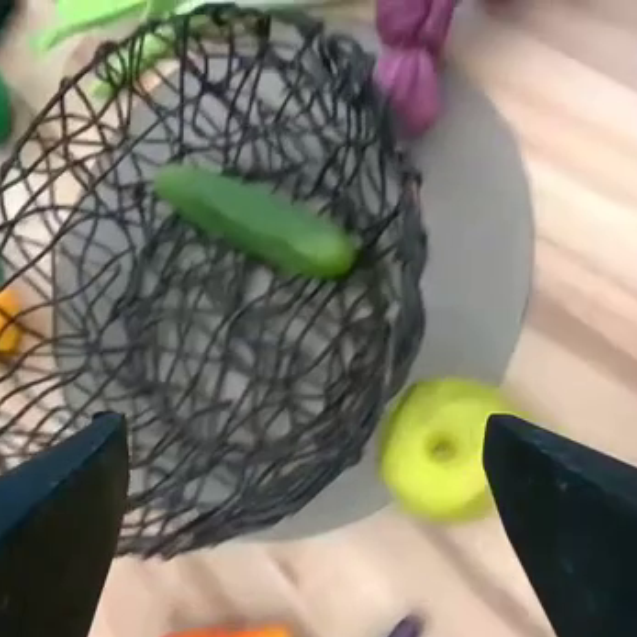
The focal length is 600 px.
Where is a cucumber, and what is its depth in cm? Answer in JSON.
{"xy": [270, 228], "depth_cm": 37.6}
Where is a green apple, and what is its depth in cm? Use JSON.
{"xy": [434, 430], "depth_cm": 28.7}
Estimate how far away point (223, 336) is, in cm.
42.5
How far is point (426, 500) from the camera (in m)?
0.285
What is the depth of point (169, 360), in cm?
44.3
